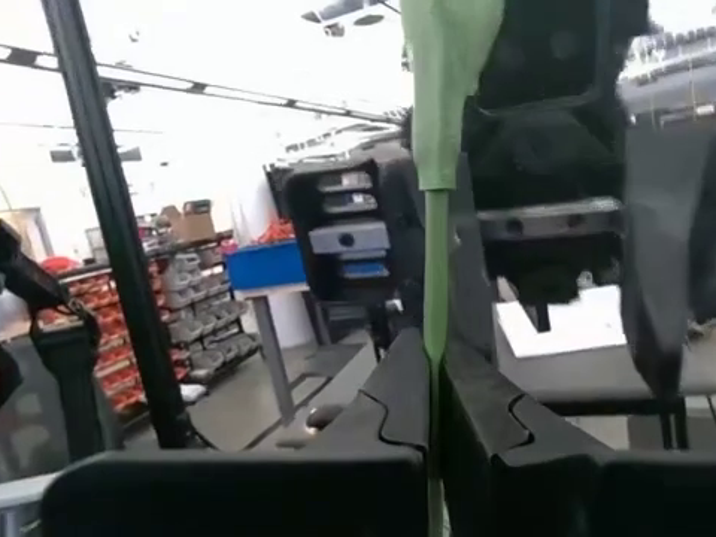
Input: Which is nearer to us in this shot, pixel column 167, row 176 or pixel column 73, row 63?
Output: Pixel column 73, row 63.
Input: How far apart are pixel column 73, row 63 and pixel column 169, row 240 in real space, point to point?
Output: 12.1 ft.
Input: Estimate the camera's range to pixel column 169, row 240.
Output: 13.2 ft.
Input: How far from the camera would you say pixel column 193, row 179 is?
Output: 13.5 ft.
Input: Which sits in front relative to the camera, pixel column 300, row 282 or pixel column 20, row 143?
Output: Pixel column 300, row 282.
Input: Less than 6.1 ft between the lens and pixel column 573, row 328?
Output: Yes.
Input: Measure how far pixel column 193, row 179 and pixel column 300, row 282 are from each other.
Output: 7.3 ft.
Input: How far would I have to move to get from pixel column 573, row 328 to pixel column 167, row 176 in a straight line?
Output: 12.6 ft.
